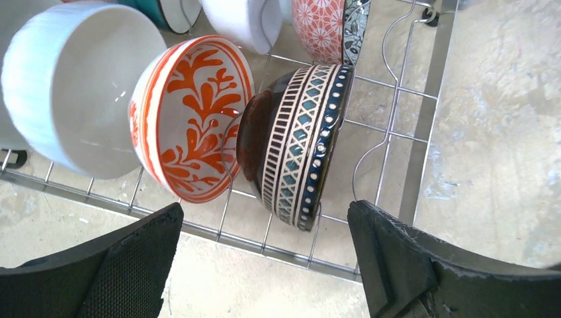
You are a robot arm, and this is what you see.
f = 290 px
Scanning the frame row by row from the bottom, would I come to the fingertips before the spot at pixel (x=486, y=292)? No.
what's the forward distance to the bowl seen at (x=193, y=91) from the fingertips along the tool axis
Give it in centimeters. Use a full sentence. Moving straight along its axis, the tool tip reaches the level of the bowl seen at (x=193, y=91) after 11.4 cm.
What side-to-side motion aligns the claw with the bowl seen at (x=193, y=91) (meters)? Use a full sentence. The arm's lateral step to align the jaws with the bowl seen at (x=193, y=91) is 0.065 m to the left.
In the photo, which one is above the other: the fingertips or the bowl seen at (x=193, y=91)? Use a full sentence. In the photo, the bowl seen at (x=193, y=91) is above the fingertips.
